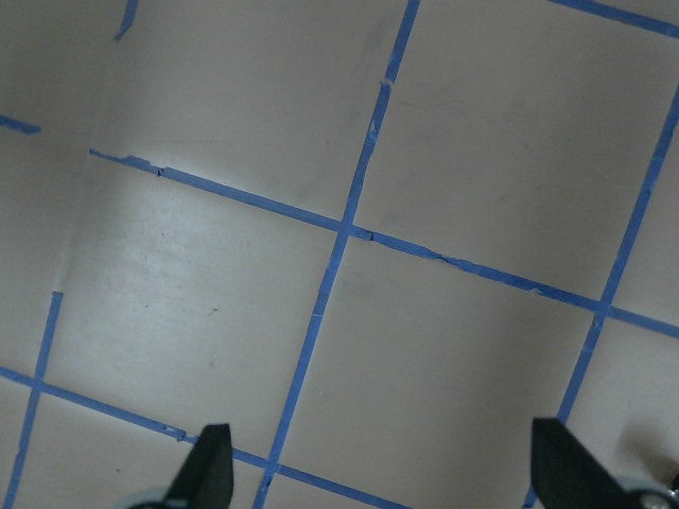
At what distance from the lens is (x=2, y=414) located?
49.4cm

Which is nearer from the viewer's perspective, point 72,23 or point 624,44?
point 624,44

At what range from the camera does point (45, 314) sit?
481mm

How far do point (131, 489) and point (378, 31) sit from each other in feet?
1.624

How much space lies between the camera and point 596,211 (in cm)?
42.6

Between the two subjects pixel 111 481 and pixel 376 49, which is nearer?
pixel 376 49

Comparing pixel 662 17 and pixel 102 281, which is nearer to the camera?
pixel 662 17

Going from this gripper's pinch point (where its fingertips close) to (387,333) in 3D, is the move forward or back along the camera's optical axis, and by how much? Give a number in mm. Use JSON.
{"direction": "forward", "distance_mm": 292}

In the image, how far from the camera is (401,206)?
1.446ft

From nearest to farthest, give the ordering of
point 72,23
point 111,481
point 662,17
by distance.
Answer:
point 662,17 < point 72,23 < point 111,481

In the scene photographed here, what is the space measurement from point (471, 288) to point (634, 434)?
0.644ft

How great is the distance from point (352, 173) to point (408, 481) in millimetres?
292

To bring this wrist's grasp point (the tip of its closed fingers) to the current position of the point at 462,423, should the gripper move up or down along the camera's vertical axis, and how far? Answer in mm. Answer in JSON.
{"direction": "down", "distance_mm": 98}

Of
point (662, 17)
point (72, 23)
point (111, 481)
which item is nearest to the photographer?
point (662, 17)

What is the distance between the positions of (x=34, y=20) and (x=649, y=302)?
61.3cm

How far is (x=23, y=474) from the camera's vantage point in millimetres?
498

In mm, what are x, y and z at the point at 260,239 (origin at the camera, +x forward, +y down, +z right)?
(455, -14, -75)

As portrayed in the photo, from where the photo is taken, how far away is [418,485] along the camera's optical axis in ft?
1.519

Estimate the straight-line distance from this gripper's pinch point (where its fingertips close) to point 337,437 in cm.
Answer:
32.7

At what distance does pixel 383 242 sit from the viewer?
445 mm

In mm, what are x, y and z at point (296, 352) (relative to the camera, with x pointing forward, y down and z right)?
(462, 92, -42)

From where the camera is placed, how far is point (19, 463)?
0.498m

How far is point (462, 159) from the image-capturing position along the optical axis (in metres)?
0.432

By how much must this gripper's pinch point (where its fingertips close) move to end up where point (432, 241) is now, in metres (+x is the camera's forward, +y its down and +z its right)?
(0.281, -0.070, 0.069)

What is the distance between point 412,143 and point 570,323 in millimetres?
212

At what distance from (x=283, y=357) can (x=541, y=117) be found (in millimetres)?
314

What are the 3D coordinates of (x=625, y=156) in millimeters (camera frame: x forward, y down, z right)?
(420, -84, 242)
